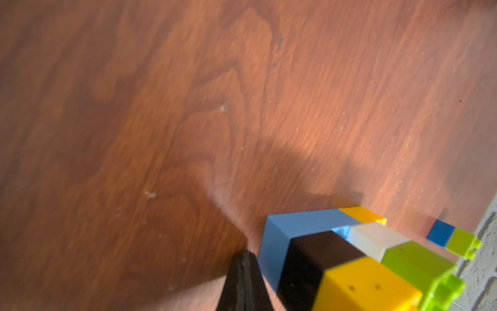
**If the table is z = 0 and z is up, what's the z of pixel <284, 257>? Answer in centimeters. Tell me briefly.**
It's 1.6 cm up.

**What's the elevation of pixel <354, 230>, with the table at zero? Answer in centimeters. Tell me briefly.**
Its height is 1.8 cm.

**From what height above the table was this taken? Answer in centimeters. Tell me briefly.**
It's 6.7 cm up.

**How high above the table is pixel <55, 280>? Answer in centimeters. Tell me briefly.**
Its height is 0.0 cm.

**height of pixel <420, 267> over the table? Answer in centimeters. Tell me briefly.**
It's 4.6 cm up.

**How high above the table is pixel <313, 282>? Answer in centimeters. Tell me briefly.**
It's 3.2 cm up.

